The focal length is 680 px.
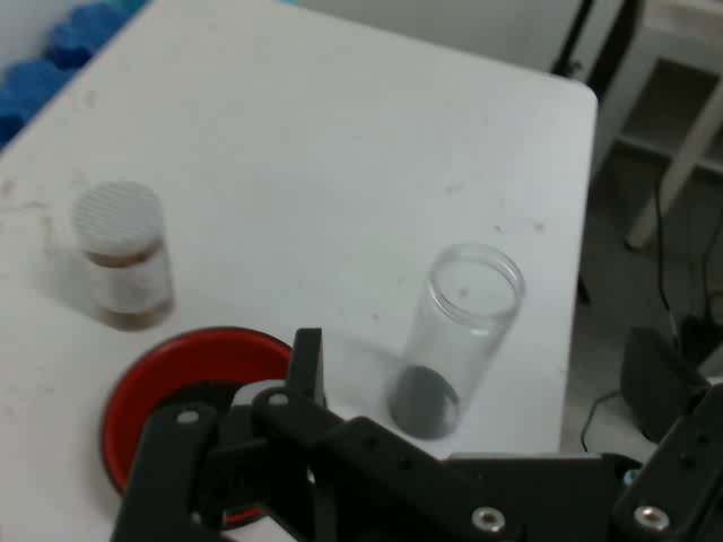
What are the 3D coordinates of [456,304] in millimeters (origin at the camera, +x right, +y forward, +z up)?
(65, 468, -24)

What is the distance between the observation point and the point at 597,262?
1.399m

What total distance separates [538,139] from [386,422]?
15.97 inches

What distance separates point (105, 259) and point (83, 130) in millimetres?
290

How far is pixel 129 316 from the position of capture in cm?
56.3

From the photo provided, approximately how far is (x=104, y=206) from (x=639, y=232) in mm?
1164

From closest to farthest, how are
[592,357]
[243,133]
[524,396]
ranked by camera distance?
[524,396] < [243,133] < [592,357]

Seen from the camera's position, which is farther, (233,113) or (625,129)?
(625,129)

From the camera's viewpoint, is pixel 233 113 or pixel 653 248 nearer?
pixel 233 113

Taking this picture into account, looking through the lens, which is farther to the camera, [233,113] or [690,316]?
[690,316]

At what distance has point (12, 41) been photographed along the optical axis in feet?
3.235

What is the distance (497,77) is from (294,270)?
397 mm

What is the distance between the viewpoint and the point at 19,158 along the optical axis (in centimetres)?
68.8

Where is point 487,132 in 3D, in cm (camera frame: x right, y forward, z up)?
(14.4, 79.0, 15.9)

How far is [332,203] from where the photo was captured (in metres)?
0.697

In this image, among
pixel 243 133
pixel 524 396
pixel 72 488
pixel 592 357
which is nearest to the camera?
pixel 72 488

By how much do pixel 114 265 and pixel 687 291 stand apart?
4.001ft

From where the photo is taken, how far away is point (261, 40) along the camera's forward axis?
0.851 m

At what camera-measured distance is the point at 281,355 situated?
20.42 inches

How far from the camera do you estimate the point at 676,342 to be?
1.281 meters

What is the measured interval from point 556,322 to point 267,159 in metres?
0.339

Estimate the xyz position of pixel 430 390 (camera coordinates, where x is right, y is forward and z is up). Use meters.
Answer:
(0.049, 0.489, -0.086)

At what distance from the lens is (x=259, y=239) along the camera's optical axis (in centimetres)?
65.9
